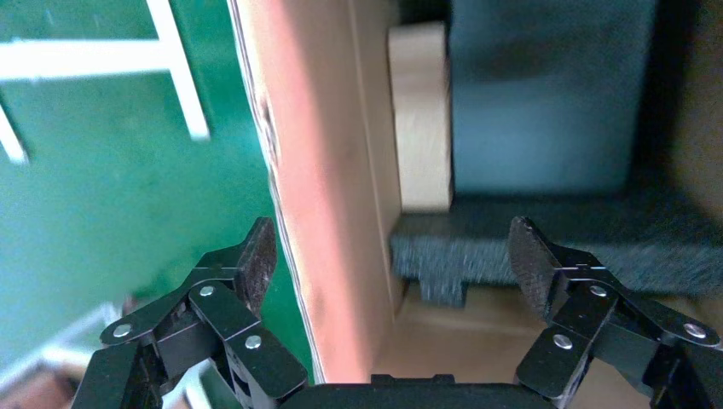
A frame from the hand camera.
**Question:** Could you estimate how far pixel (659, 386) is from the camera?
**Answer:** It's roughly 9.5 centimetres from the lens.

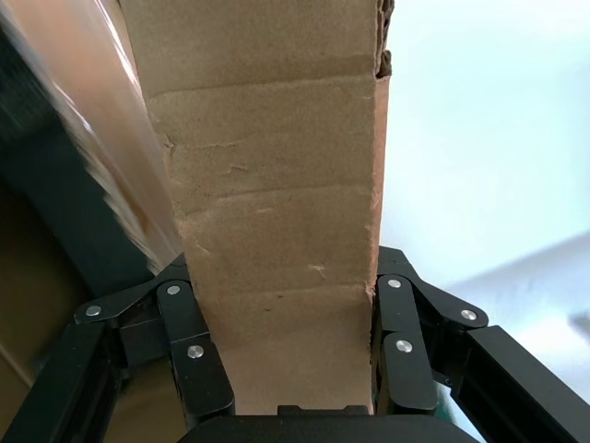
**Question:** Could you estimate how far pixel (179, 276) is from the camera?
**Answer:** It's roughly 13.0 centimetres from the lens.

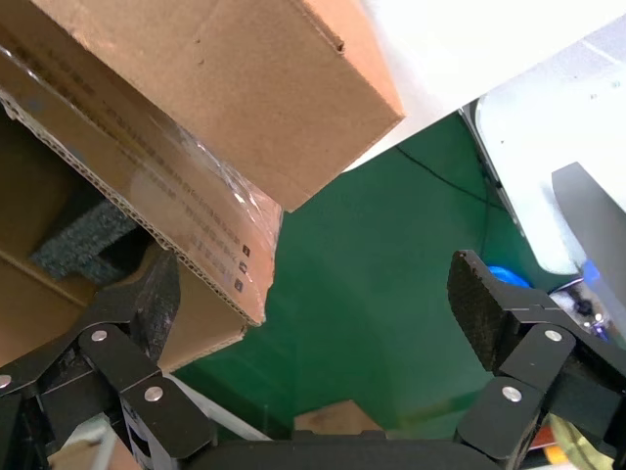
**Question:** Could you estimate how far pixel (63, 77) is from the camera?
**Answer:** It's roughly 19.3 centimetres from the lens.

